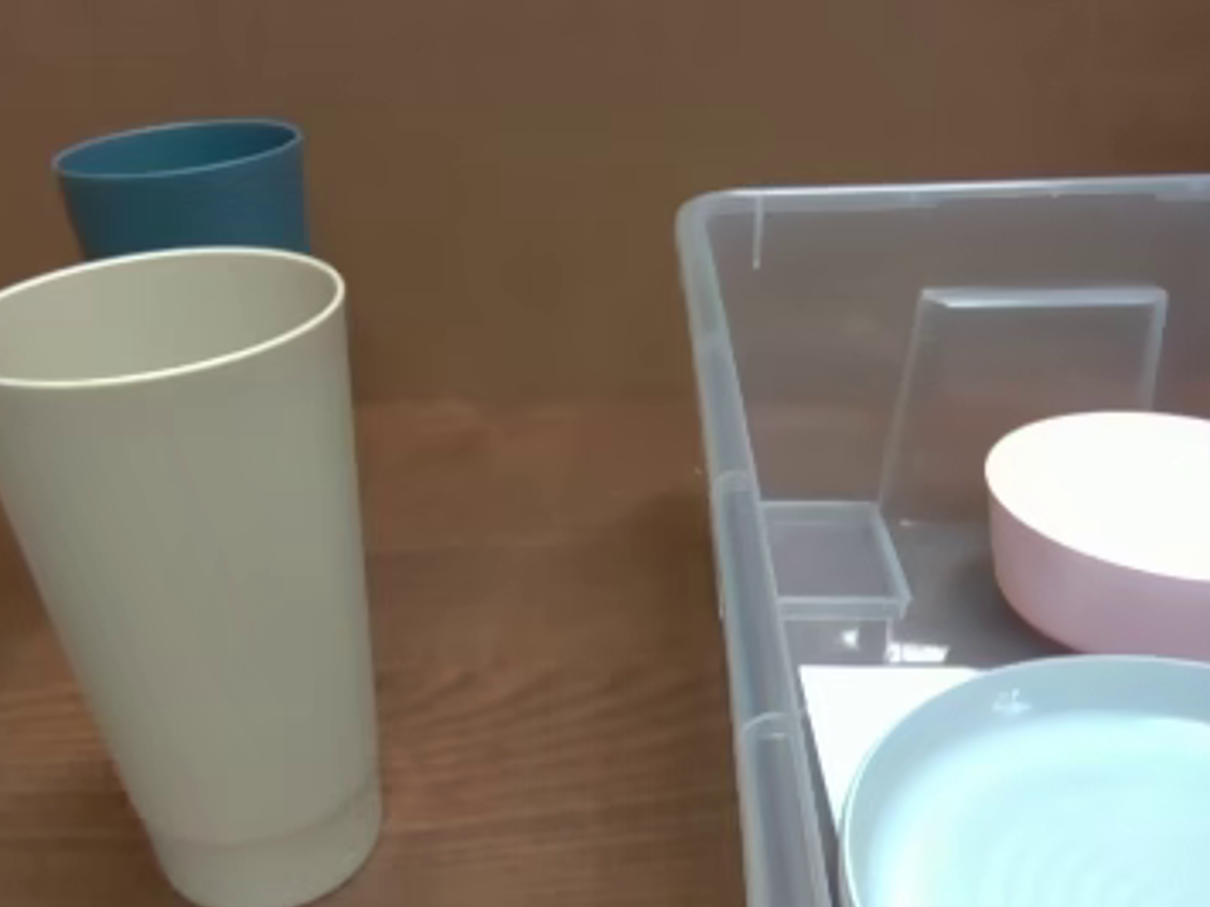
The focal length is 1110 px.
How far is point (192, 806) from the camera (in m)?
0.288
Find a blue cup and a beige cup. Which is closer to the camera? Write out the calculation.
Blue cup: pixel (178, 185), depth: about 36.8 cm
Beige cup: pixel (141, 397), depth: about 21.5 cm
Depths: 21.5 < 36.8
Closer to the camera: beige cup
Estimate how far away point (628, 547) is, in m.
0.470
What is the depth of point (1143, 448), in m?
0.409
